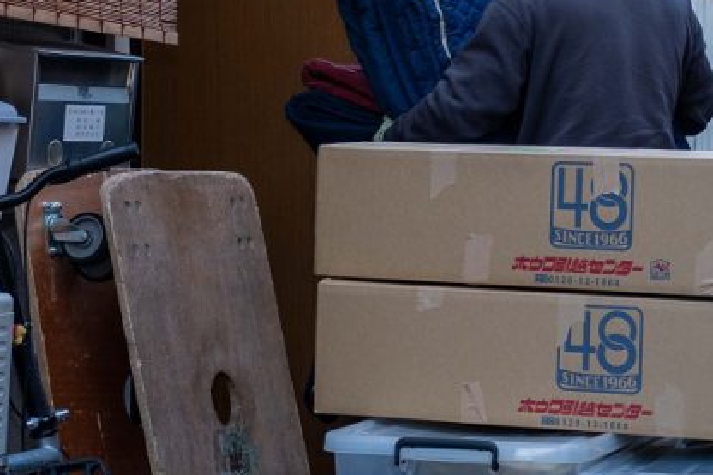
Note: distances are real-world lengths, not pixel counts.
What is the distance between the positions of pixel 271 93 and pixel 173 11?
585 millimetres

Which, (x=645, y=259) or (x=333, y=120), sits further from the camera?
(x=333, y=120)

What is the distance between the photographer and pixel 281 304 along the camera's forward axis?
5871mm

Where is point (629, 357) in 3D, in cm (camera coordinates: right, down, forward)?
(57, 25, 398)

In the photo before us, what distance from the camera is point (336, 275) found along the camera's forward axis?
4284 mm

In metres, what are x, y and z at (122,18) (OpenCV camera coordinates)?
(-0.63, -0.60, 5.26)

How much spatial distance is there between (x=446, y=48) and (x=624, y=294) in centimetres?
103

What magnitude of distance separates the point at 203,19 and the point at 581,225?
7.71ft

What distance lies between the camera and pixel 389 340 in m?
4.20

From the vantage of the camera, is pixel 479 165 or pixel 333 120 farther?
pixel 333 120

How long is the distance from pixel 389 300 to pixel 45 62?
128cm

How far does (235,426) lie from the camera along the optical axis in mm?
4749

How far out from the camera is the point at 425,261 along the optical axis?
13.7 ft

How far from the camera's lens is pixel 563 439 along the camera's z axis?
158 inches

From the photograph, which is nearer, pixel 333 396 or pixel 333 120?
pixel 333 396

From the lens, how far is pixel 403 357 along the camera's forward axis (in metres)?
4.18

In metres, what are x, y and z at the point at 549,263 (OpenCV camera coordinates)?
(0.41, 0.06, 4.05)

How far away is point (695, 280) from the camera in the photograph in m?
3.92

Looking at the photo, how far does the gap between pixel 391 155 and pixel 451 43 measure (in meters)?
0.67

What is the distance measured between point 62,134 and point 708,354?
76.3 inches

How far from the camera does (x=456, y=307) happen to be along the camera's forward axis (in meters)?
4.13
